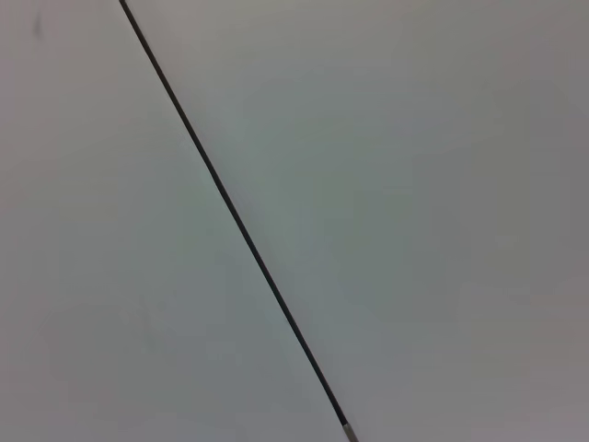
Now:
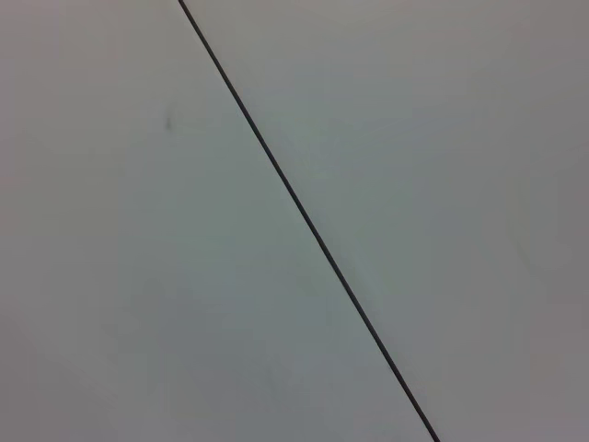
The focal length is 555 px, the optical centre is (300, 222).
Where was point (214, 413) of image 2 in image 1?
[74, 370]
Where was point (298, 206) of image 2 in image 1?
[192, 136]
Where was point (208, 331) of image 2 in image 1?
[72, 274]
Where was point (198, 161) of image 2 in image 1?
[71, 73]
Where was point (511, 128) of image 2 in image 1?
[426, 71]
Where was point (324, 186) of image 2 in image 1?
[223, 115]
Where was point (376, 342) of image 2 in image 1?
[273, 290]
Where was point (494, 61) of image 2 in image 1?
[412, 0]
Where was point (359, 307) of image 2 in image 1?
[256, 251]
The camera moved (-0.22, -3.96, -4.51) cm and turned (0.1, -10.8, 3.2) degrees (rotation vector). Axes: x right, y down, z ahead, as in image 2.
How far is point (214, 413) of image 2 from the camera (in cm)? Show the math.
In image 1: (74, 370)
Lens distortion: small
Without the rotation = (74, 370) rotated by (-0.1, 10.8, -3.2) degrees = (196, 372)
Parallax in y = 372 − 413 = -41 px
Pixels from centre = 372 − 222 = 150 px
Depth = (focal length × move down − pixels from centre × move ahead) / parallax = (555 × (-3.96) − 150 × (-4.51)) / (-41) = (-2197.8 − (-676.5)) / (-41) = -1521.3 / (-41) = 37.1 cm
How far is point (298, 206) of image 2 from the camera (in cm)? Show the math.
In image 1: (192, 136)
Lens distortion: small
Without the rotation = (192, 136) rotated by (-0.1, 10.8, -3.2) degrees = (293, 142)
Parallax in y = 142 − 206 = -64 px
Pixels from centre = 142 − 222 = -80 px
Depth = (focal length × move down − pixels from centre × move ahead) / parallax = (555 × (-3.96) − (-80) × (-4.51)) / (-64) = (-2197.8 − 360.8) / (-64) = -2558.6 / (-64) = 40.0 cm
